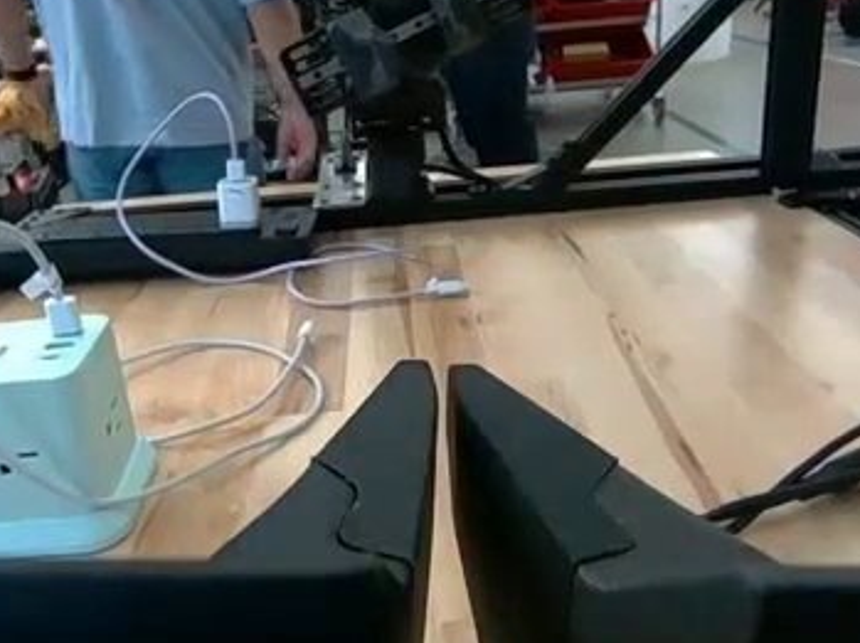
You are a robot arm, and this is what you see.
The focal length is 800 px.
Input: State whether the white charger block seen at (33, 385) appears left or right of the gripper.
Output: Left for the white charger block seen at (33, 385).
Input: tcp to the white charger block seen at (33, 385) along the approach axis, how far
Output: Roughly 7.9 inches ahead of the tips.
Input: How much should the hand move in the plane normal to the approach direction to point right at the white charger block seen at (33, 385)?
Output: Move the gripper 6.1 inches to the left and 4.4 inches down.
